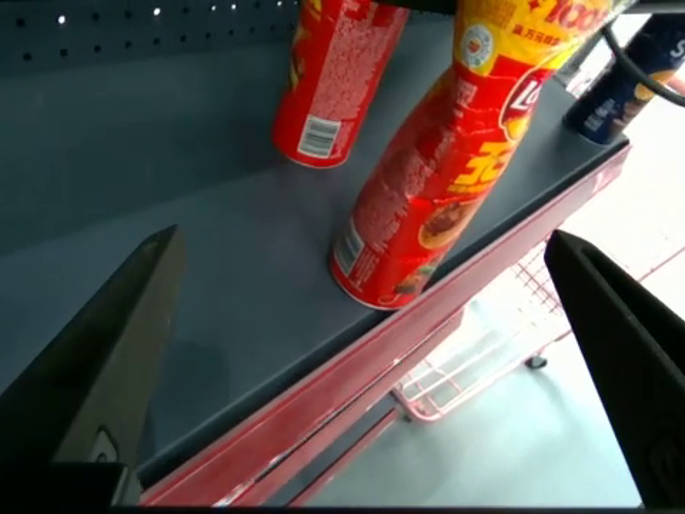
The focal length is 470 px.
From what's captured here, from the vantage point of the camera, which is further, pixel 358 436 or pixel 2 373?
pixel 358 436

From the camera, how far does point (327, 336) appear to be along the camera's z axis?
0.270 meters

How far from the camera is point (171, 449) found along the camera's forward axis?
0.204 m

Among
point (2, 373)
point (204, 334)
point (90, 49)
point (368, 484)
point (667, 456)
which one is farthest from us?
point (368, 484)

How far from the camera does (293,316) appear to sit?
0.890 ft

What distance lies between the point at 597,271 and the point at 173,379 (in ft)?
0.632

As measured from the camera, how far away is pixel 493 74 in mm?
192

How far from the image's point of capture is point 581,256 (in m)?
0.113

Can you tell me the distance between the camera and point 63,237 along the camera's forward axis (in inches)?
10.09

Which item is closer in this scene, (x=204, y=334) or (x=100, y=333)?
(x=100, y=333)

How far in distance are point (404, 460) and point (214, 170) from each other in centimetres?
106.6

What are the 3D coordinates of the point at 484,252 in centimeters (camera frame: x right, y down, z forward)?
(11.0, -0.4, 36.1)

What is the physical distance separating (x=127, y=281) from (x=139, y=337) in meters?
0.013

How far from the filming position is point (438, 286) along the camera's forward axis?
12.88 inches

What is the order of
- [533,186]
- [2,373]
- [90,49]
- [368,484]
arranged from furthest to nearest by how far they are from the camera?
[368,484], [533,186], [90,49], [2,373]

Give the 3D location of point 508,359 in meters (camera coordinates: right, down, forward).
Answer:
(0.525, 0.323, 1.473)

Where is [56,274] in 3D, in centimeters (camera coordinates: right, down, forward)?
(-15.0, 0.9, 24.1)

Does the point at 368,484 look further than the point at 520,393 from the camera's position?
No

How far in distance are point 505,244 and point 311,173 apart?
0.171 m

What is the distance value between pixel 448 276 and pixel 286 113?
16.9 cm

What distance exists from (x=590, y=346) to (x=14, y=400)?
0.372 ft

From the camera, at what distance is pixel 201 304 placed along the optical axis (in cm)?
25.7

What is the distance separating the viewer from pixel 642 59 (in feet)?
1.622
